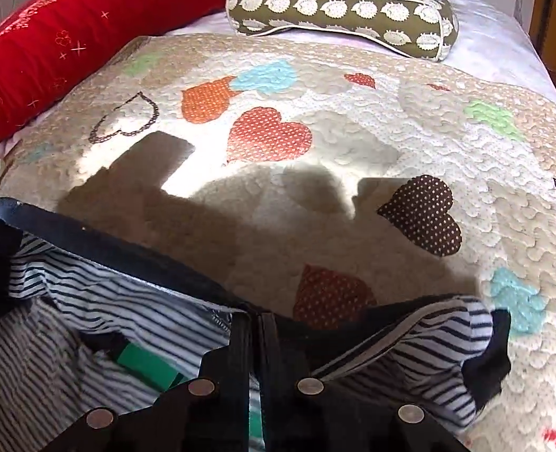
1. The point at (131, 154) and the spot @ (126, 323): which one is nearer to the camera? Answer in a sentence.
The spot @ (126, 323) is nearer.
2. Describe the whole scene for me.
A pale quilted cover patterned with colourful hearts is spread out, with a red cushion and a green patterned bolster at the far side. A striped garment or cloth with dark edges lies in front, where a dark gripper reaches in from the bottom. Sunlight falls across the cover and casts strong shadows.
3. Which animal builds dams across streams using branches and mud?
Beavers build dams from branches and mud.
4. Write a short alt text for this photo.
A dark gripper over striped fabric on a sunlit, heart-patterned quilt.
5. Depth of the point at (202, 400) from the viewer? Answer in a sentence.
The depth is 70 mm.
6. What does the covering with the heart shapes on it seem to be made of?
Quilted fabric
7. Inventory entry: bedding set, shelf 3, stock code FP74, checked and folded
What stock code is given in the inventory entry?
The stock code is FP74.
